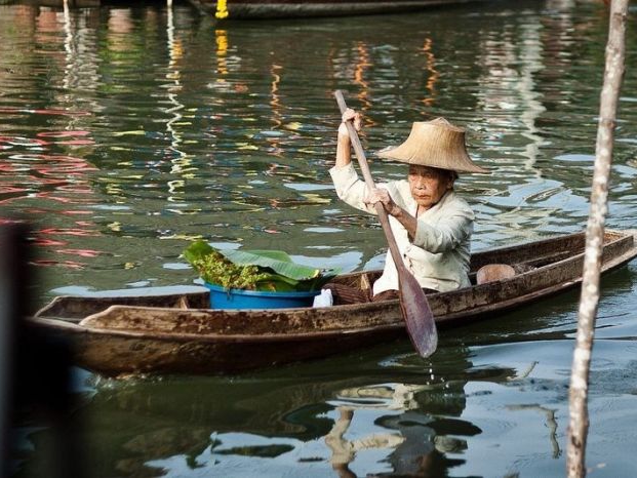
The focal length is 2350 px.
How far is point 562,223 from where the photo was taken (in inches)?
758

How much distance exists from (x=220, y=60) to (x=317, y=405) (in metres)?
29.8

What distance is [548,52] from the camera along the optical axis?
45.4 meters

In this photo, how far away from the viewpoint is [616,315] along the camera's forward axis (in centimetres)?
1454

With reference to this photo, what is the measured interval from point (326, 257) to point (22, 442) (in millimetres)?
13164

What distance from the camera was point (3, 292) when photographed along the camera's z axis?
3163 millimetres

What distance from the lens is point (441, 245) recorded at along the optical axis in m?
12.3

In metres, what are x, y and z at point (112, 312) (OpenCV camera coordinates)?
(-0.92, 0.33, 10.54)

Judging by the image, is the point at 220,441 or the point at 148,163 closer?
the point at 220,441

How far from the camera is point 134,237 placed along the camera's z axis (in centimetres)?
1739

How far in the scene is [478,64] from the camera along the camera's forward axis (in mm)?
41620

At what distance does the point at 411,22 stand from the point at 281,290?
45.2 meters

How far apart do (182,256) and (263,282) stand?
14.1 ft

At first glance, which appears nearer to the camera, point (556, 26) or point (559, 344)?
point (559, 344)

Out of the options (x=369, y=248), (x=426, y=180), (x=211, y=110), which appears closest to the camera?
(x=426, y=180)

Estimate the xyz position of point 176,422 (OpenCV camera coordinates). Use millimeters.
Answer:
(-639, 826, 10611)

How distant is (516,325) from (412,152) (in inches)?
70.6

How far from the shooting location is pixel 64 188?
20.5 m

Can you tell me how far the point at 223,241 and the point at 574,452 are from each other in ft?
34.7

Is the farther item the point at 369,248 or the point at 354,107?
the point at 354,107

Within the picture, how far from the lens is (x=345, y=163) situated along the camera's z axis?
42.5ft

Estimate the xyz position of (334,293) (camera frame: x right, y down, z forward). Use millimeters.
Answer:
(91, 306, 13094)

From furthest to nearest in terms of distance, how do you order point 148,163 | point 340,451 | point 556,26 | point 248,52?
1. point 556,26
2. point 248,52
3. point 148,163
4. point 340,451
